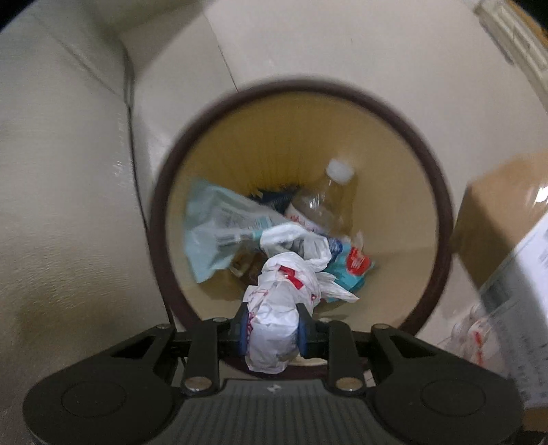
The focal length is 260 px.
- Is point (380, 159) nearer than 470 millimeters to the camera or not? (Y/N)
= Y
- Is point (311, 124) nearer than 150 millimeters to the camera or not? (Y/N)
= N
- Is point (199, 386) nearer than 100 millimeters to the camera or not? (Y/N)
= Y
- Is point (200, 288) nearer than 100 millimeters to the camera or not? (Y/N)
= N
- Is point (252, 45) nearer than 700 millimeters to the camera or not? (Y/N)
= Y
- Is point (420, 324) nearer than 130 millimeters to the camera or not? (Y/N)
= N
